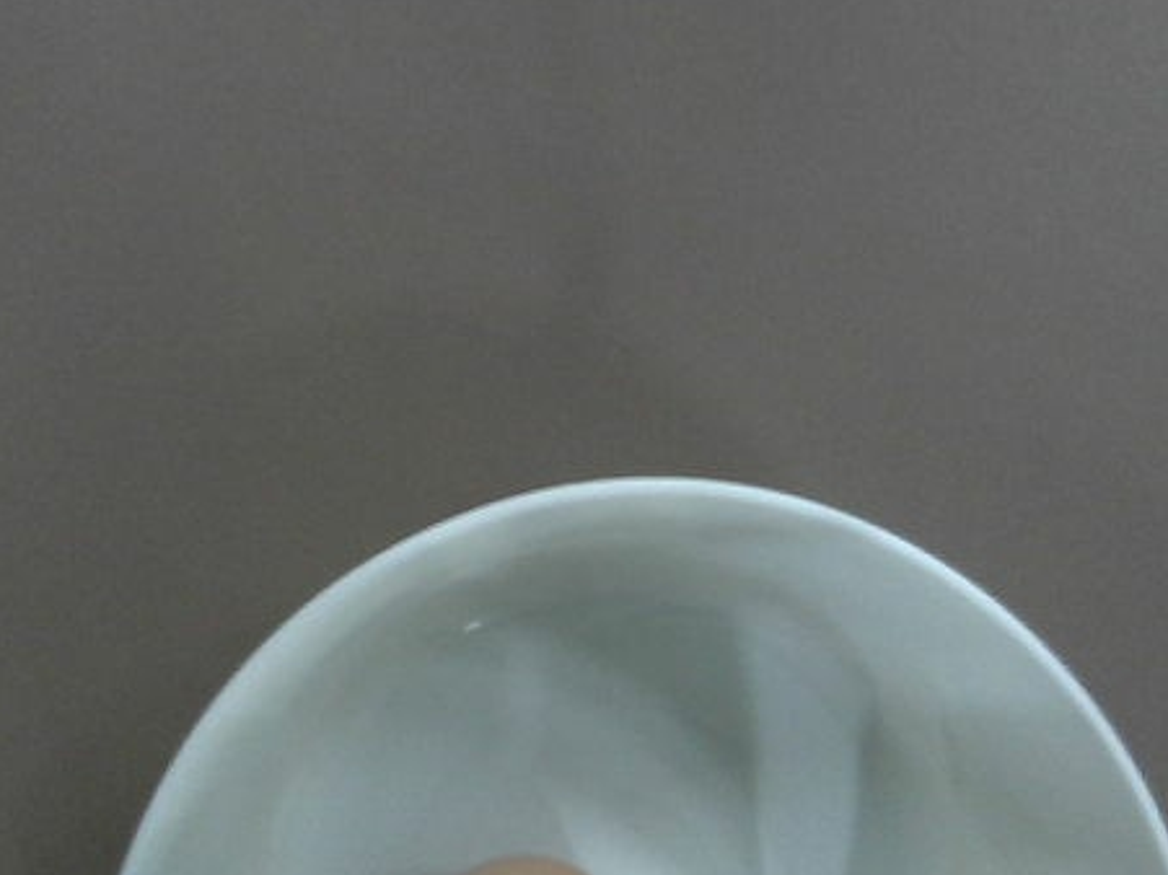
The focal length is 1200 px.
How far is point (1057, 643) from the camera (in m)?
0.182
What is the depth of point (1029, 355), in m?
0.188
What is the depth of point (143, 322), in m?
0.181
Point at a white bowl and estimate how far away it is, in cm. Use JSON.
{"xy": [713, 695], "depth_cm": 17.5}
